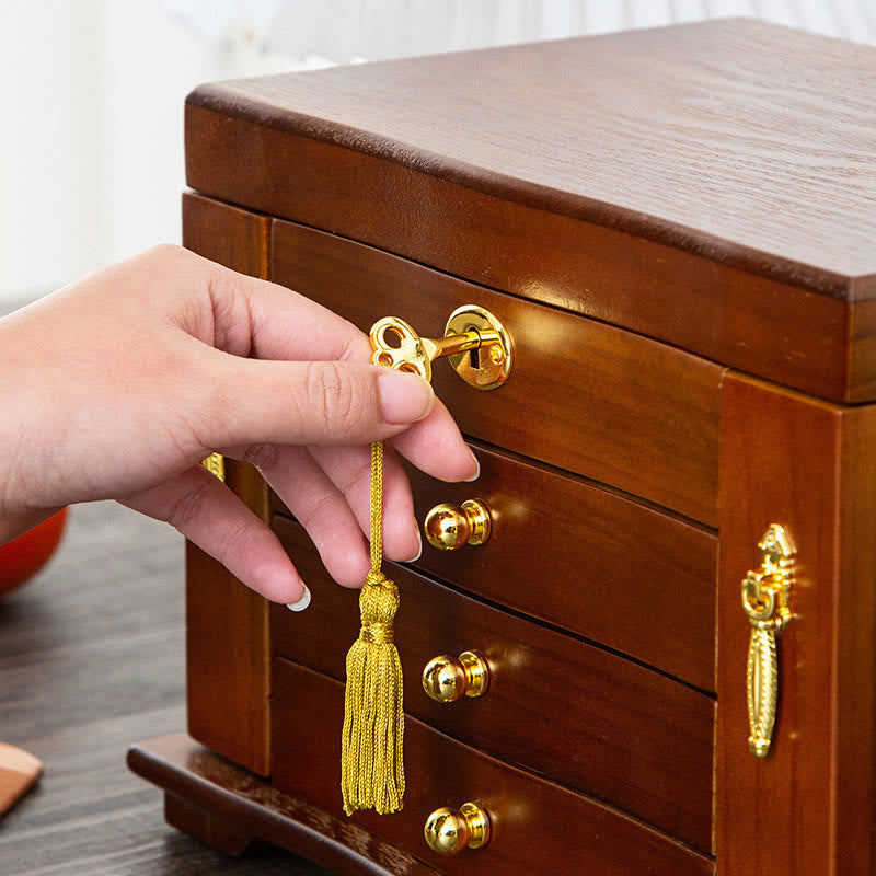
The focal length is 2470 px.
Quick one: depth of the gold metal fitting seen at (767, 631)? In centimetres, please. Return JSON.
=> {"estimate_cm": 53.1}
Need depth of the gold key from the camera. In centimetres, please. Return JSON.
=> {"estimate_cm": 57.3}
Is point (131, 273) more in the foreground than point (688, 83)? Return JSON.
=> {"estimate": true}
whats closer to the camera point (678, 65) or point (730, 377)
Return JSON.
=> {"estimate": "point (730, 377)"}
